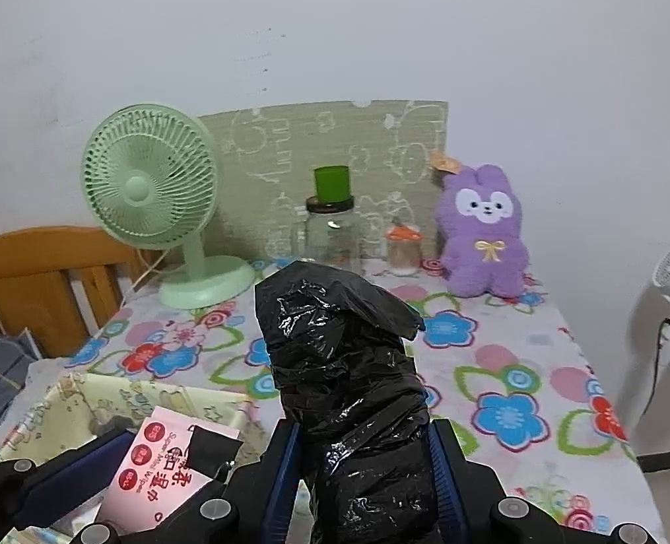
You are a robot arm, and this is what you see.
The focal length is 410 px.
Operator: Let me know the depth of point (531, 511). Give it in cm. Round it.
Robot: Point (531, 511) sits about 6 cm away.
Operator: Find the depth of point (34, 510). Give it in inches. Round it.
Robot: About 3 in.
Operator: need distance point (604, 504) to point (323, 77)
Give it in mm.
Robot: The distance is about 686 mm.
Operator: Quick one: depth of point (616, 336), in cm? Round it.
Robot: It's roughly 73 cm from the lens.
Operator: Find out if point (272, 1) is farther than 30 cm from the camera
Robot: yes
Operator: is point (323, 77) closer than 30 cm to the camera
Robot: no
